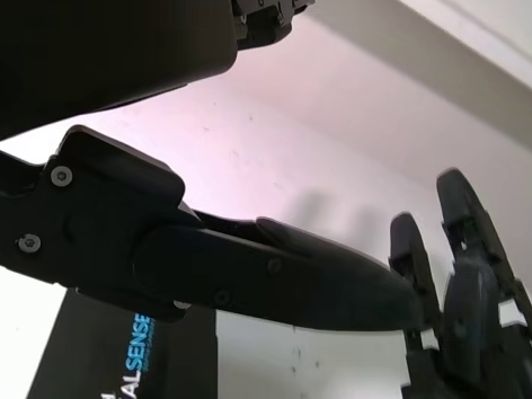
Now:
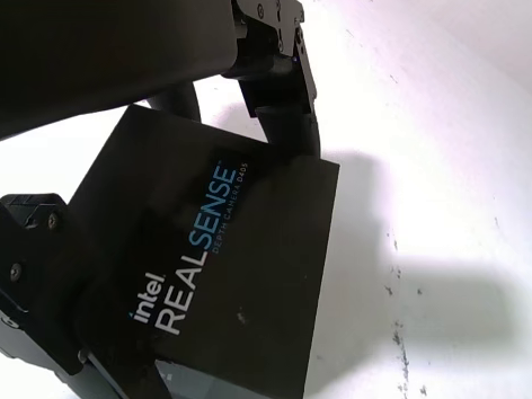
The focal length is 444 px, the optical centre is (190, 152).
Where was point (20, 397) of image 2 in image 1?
out of view
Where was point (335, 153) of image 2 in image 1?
hidden
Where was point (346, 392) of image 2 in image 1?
out of view
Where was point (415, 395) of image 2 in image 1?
out of view
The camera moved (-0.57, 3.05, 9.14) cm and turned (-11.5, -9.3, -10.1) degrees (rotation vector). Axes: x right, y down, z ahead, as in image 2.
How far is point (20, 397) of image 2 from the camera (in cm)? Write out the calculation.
Match in image 1: out of view, so can't triangulate
Estimated depth ≈ 16.3 cm
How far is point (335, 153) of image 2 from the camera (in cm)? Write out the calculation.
Match in image 1: hidden, so can't triangulate
Estimated depth ≈ 34.2 cm
